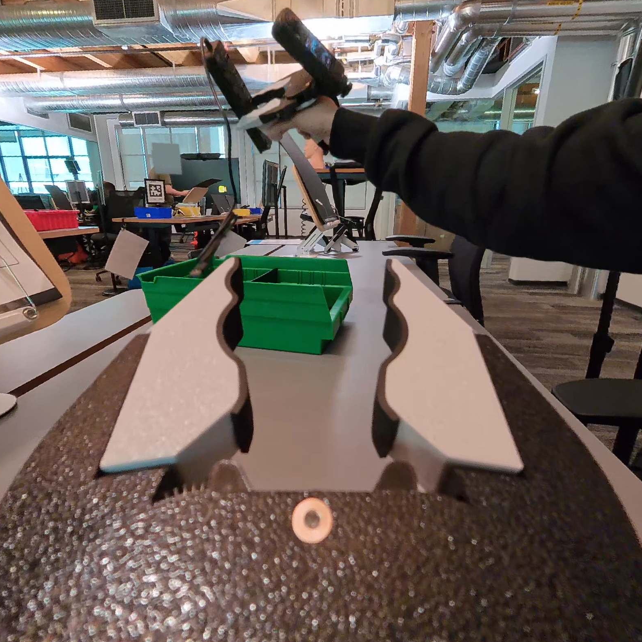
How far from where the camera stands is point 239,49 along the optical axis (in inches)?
178.76

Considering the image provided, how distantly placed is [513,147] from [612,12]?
393.8 centimetres

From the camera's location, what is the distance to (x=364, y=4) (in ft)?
9.289

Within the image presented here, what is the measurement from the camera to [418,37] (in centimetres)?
324.3

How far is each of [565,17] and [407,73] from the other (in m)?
1.993

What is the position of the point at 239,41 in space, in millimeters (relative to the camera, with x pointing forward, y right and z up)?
(3997, -1082, 3685)

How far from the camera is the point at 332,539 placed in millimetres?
52

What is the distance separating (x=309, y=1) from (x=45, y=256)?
3.861m

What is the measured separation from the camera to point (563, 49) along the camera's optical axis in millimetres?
3032

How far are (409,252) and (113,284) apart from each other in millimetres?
3413

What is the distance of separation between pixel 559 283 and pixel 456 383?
4.762m

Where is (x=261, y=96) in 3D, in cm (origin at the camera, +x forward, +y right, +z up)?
(52.4, -10.3, 38.2)

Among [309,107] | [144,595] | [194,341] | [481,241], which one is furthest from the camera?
[309,107]

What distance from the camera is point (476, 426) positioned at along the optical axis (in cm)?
7.1

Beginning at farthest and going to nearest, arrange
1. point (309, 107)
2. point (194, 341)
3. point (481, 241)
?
point (309, 107), point (481, 241), point (194, 341)

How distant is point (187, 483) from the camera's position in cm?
6.7

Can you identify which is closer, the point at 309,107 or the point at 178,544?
the point at 178,544

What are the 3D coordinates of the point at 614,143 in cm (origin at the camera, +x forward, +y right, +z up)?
(29.6, 27.0, 16.5)

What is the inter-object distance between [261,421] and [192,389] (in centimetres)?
26.5

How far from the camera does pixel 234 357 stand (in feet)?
0.283

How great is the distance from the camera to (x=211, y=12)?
2881 millimetres

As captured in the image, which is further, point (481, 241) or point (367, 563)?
point (481, 241)

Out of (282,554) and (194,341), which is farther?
(194,341)
